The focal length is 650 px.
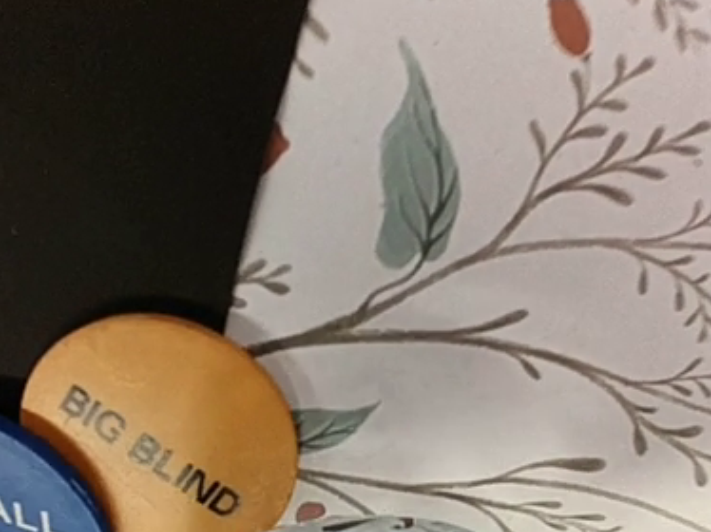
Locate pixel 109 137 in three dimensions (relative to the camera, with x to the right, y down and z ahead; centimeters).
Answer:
(-3.6, -1.9, 9.0)

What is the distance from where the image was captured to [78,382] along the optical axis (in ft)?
0.318

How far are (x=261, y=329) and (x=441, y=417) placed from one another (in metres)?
0.033

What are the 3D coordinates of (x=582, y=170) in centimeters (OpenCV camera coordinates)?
(3.4, -1.5, 9.4)

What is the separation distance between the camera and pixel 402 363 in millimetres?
101

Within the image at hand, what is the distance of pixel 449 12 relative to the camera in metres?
0.088

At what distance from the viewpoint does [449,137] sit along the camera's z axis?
9.3 cm

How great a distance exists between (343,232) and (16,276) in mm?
53

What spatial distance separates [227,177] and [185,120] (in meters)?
0.010

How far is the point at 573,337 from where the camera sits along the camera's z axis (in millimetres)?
101

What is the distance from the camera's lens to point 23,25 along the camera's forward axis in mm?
86

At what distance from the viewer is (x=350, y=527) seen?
0.109 metres

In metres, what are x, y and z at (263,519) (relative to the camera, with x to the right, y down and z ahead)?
(-0.016, 0.043, 0.103)

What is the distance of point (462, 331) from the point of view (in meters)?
0.100

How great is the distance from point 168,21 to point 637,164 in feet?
0.242

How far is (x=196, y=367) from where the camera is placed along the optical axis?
0.319 feet
